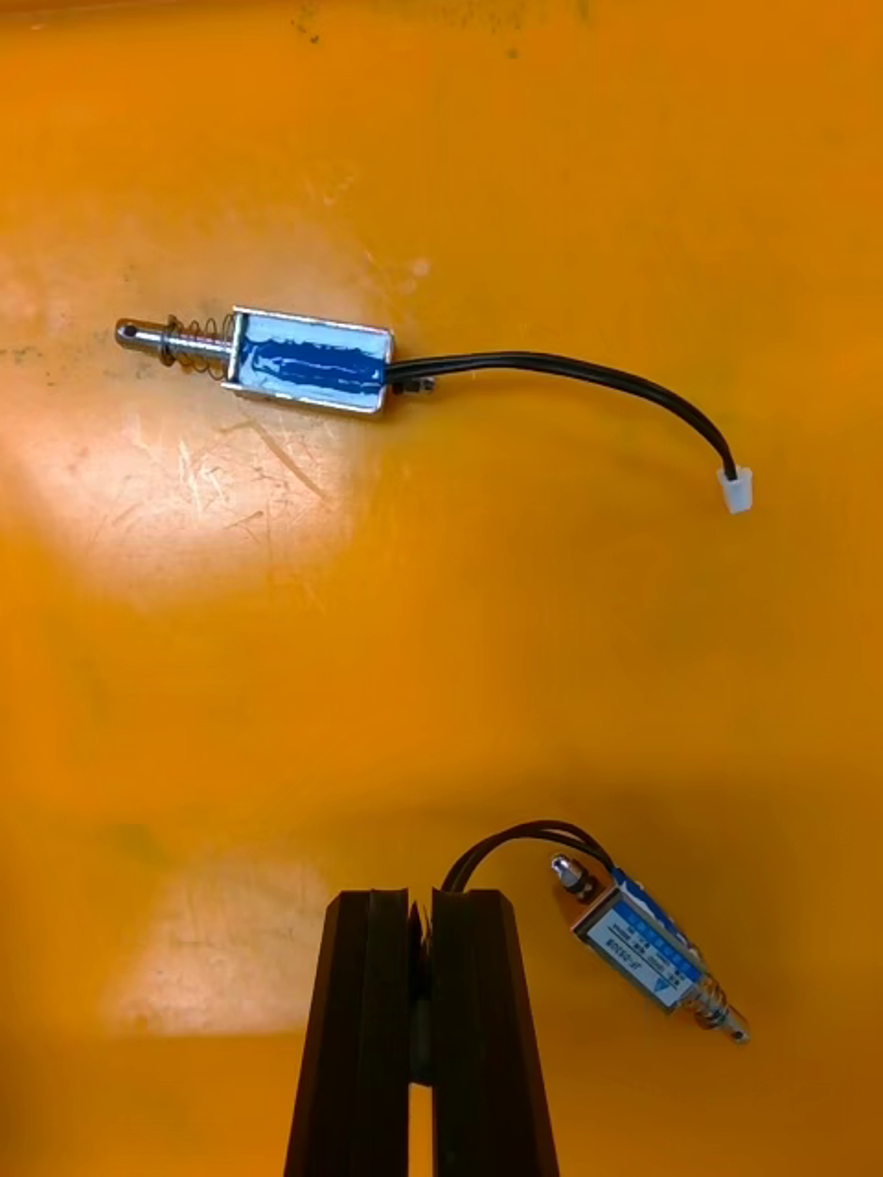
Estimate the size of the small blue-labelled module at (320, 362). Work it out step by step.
True size ≈ 2.9 cm
Edges: (233, 349), (386, 373)
Size in the image = sqrt((386 - 233)^2 + (373 - 349)^2) = 155 px
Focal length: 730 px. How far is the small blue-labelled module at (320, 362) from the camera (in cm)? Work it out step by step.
Depth = focal length * true size / size in the image = 730 * 2.9 / 155 = 13.7 cm
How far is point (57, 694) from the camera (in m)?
0.15
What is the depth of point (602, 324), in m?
0.14
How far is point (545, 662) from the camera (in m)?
0.15
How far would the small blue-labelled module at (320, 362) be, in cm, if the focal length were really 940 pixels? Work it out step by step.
Depth = focal length * true size / size in the image = 940 * 2.9 / 155 = 17.6 cm
